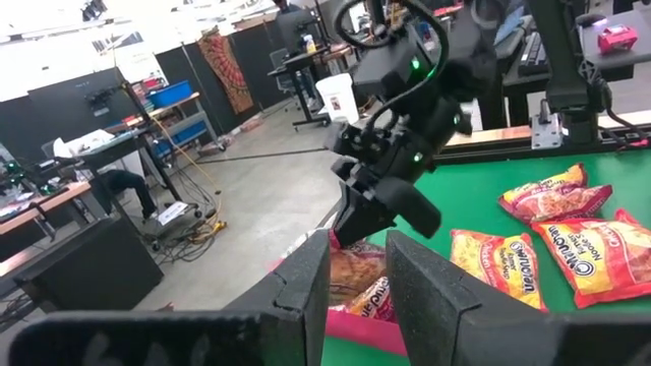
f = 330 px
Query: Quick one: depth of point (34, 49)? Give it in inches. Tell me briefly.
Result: Relative to the camera, point (34, 49) sits at a depth of 163.2 inches.
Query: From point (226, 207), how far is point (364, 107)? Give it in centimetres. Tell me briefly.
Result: The real-world distance between point (226, 207) and point (364, 107) is approximately 218.8 centimetres.
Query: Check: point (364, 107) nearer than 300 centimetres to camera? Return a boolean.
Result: false
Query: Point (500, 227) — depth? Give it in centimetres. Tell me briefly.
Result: The camera sees point (500, 227) at a depth of 53.7 centimetres.
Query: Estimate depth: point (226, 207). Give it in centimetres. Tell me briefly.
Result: Looking through the camera, point (226, 207) is about 327.2 centimetres away.
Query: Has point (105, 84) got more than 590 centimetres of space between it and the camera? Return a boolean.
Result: false
